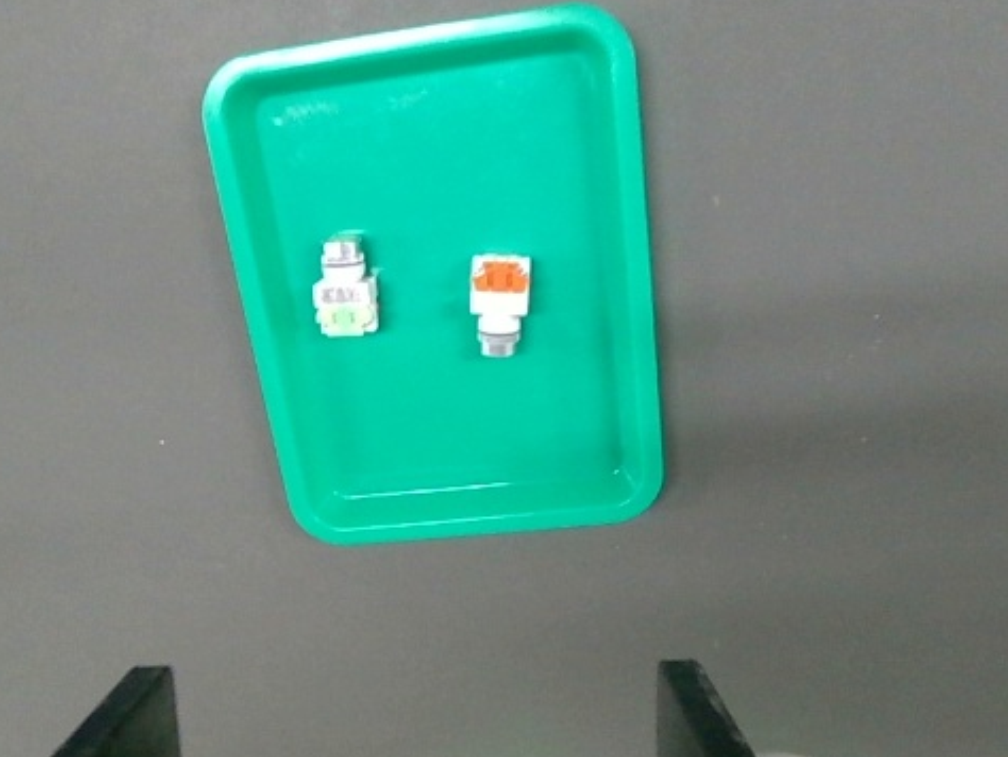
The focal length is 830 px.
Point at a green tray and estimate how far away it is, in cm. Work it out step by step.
Location: (445, 143)
Edge pixels: (410, 31), (487, 533)
Size in pixels = sqrt((487 - 410)^2 + (533 - 31)^2) = 508 px
Real size: about 33.4 cm
Distance from the camera = focal length * real size / size in pixels = 830 * 33.4 / 508 = 54.6 cm
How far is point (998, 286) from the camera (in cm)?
52.6
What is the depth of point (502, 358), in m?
0.57
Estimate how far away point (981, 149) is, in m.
0.50
